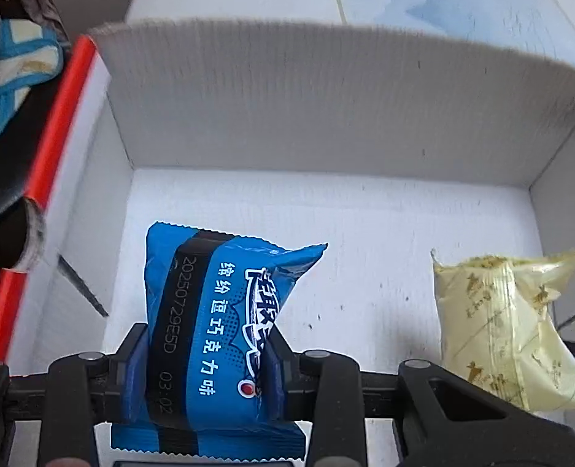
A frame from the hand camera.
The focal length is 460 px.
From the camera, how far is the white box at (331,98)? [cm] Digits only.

23.2

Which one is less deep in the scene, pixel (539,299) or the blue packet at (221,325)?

blue packet at (221,325)

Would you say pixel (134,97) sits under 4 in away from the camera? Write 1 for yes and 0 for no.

0

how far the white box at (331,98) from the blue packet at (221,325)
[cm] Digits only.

14.6

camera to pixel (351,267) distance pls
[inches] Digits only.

10.2

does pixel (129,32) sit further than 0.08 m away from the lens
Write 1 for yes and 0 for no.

1

